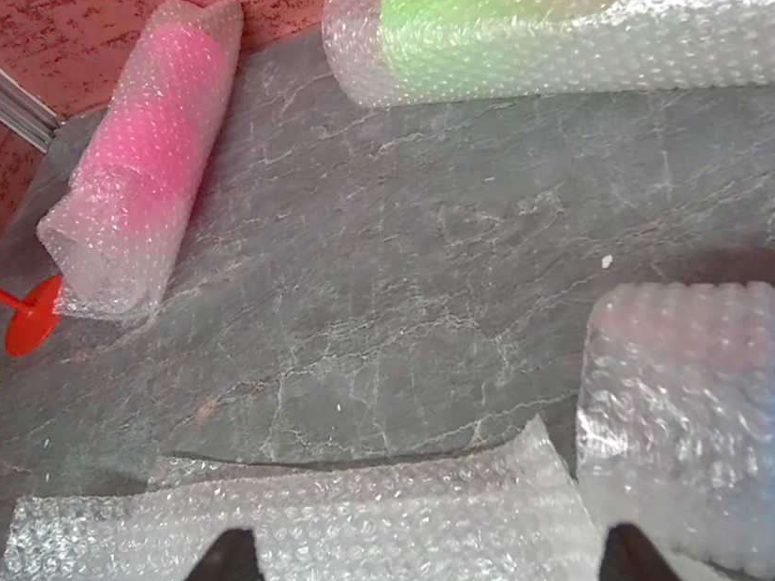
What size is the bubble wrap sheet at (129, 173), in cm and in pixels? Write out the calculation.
Physical size: about 28.3 cm
Endpoints: (82, 316), (186, 3)
Size in the image = sqrt((186 - 82)^2 + (316 - 3)^2) = 330 px
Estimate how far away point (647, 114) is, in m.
0.38
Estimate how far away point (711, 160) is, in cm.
33.9
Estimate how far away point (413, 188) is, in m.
0.43
